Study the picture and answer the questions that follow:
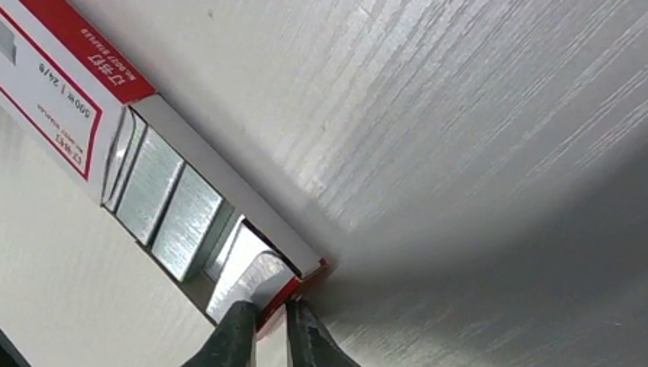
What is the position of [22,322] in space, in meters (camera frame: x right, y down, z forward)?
(-0.134, 0.062, 0.265)

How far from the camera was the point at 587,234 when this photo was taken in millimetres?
103

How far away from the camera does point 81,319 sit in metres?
0.226

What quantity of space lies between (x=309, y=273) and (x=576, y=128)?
6.2cm

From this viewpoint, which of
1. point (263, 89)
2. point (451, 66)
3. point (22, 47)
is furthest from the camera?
point (22, 47)

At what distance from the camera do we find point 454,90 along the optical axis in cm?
10.7

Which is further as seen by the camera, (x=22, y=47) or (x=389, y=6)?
(x=22, y=47)

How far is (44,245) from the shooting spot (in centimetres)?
21.9

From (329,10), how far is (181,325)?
0.112m

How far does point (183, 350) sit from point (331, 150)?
0.100 m

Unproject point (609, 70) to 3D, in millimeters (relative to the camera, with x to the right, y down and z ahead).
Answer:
(40, -16, 93)

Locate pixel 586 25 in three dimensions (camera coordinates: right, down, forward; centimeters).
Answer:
(3.6, -2.2, 9.2)

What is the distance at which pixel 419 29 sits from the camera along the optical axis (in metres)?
0.106

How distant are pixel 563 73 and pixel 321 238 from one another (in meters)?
0.062

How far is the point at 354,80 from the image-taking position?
0.384 feet

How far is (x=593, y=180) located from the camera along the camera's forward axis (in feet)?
0.327

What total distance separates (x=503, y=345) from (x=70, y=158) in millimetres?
115

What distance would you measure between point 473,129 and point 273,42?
0.043 metres

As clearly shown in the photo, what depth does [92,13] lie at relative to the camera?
0.499 feet

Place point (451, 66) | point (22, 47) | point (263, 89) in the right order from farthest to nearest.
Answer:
point (22, 47)
point (263, 89)
point (451, 66)

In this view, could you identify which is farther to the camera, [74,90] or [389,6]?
[74,90]

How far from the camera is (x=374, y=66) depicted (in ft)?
0.373

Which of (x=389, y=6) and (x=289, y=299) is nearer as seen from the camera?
(x=389, y=6)
